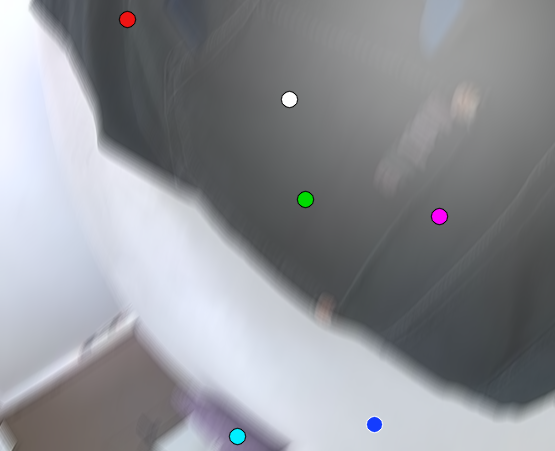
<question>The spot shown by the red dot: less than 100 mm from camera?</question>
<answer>No</answer>
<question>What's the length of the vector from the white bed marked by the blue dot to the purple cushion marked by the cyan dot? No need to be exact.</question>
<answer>725 mm</answer>
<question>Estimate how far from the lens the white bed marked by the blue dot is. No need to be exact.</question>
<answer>372 mm</answer>
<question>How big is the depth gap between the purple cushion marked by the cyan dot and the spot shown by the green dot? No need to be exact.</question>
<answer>760 mm</answer>
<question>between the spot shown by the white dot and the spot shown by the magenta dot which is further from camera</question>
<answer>The spot shown by the white dot</answer>
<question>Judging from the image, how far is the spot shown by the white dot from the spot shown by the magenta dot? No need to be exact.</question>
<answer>81 mm</answer>
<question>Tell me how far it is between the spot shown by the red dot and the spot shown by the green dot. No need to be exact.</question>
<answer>197 mm</answer>
